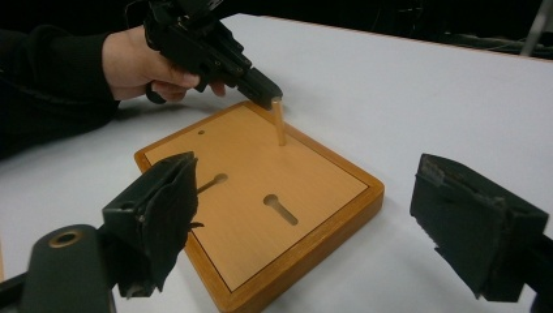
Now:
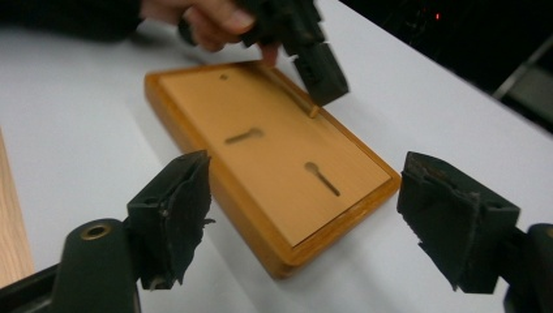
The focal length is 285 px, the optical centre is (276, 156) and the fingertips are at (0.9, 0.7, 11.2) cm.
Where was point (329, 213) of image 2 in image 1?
[280, 246]
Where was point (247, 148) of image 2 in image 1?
[208, 196]
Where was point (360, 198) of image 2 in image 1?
[321, 222]
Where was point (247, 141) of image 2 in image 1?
[210, 189]
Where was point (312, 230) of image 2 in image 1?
[257, 270]
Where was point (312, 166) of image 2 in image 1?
[273, 198]
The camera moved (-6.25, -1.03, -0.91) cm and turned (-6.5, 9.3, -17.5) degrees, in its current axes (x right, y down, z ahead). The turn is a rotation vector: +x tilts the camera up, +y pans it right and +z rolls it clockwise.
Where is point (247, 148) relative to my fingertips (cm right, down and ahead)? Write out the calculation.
Match in image 1: (208, 196)
Lens distortion: small
Corrected for the turn = (208, 196) rotated by (6.5, -9.3, 17.5) degrees = (153, 135)
Disparity in x = 153 - 247 = -94 px
Pixels from centre = 153 - 276 = -123 px
Depth = (focal length * move right - pixels from centre * move ahead) / disparity = (285 * (-6.25) - (-123) * (-0.91)) / (-94) = (-1781.25 - 111.93) / (-94) = -1893.18 / (-94) = 20.1 cm
Right of the camera = (x - centre x) * depth / focal length = (247 - 276) * 20.1 / 285 = -2.0 cm
Down from the camera = (y - centre y) * depth / focal length = (148 - 156) * 20.1 / 285 = -0.6 cm
Offset = (right, down, depth) - fingertips = (-2.0, -0.6, 20.1) - (0.9, 0.7, 11.2) = (-2.9, -1.3, 8.9) cm
If I closed now, would that point be between the fingertips? no
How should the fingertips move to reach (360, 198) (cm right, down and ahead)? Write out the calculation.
Match in image 1: (321, 222)
Lens distortion: small
Corrected for the turn = (321, 222) rotated by (6.5, -9.3, 17.5) degrees = (258, 192)
Disparity in x = 258 - 360 = -102 px
Pixels from centre = 258 - 276 = -18 px
Depth = (focal length * move right - pixels from centre * move ahead) / disparity = (285 * (-6.25) - (-18) * (-0.91)) / (-102) = (-1781.25 - 16.38) / (-102) = -1797.63 / (-102) = 17.6 cm
Right of the camera ≈ 5.3 cm
Down from the camera ≈ 2.7 cm
Offset = (right, down, depth) - fingertips = (5.3, 2.7, 17.6) - (0.9, 0.7, 11.2) = (4.4, 2.0, 6.4) cm
If I closed now, would that point be between the fingertips? no
